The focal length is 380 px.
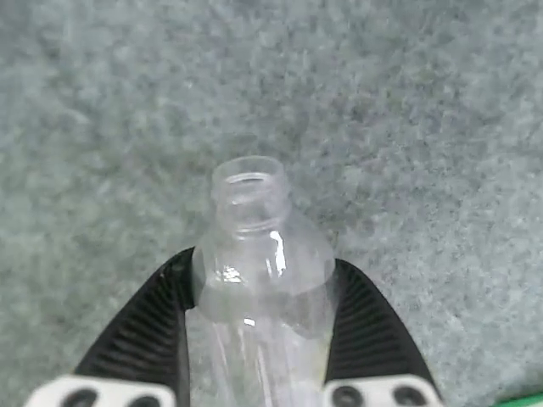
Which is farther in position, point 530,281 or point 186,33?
point 530,281

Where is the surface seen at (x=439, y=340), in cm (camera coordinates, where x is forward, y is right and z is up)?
(16.8, 7.4, -6.0)

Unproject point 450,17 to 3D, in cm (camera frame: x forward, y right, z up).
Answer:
(12.4, 5.8, 5.9)

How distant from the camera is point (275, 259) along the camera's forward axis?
13.0 centimetres

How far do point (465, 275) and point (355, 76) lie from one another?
0.308 feet

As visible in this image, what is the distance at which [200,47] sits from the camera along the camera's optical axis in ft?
0.387

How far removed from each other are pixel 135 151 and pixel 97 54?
0.100 feet

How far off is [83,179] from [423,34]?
0.120 metres

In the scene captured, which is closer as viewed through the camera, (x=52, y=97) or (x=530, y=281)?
(x=52, y=97)

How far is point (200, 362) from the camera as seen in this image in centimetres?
14.7

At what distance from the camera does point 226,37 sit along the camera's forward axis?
118 millimetres

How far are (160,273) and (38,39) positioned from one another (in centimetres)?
7.7

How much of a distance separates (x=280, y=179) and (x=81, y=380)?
0.263ft

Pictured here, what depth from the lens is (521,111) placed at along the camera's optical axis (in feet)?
0.450

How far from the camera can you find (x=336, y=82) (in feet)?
0.414

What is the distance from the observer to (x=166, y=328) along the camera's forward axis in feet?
0.316

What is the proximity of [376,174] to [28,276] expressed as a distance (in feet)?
0.422

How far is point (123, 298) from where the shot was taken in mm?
143

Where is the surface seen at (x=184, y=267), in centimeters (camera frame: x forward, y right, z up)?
(11.9, -2.6, -2.0)

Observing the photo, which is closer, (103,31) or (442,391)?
(103,31)

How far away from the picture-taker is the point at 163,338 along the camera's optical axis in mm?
93
